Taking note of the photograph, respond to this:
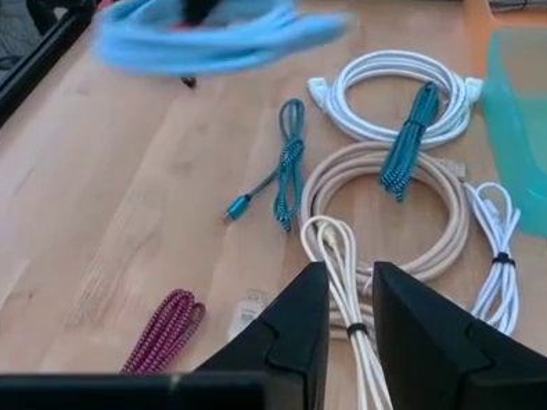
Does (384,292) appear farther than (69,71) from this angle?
No

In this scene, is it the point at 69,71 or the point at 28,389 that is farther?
the point at 69,71

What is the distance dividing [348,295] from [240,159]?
17.2cm

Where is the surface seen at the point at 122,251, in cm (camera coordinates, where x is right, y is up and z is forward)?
(-11.1, -3.4, 34.2)

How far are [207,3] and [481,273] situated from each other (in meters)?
0.26

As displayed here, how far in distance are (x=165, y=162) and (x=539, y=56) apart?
0.35 meters

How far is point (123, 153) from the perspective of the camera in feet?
1.35

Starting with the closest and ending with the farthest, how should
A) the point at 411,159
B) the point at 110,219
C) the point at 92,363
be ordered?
the point at 92,363
the point at 411,159
the point at 110,219

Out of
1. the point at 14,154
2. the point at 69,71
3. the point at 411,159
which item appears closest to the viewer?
the point at 411,159

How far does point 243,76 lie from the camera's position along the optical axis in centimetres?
47.1

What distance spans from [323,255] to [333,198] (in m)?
0.07

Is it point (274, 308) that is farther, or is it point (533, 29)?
point (533, 29)

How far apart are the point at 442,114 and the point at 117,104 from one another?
0.32 m

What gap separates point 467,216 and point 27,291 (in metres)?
0.31

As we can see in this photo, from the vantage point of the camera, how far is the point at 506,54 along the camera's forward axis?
1.266 feet

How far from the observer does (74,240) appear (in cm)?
35.2

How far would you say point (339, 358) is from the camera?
272 millimetres

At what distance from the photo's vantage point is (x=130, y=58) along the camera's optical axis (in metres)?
0.23

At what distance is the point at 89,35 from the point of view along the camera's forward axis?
55.4 centimetres

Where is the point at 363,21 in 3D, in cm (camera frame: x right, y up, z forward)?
(10.8, 21.9, 52.5)

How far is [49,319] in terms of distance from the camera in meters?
0.31

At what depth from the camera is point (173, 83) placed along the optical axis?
1.555 ft

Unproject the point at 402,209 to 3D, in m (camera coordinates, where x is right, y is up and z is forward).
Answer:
(0.100, -0.004, 0.340)
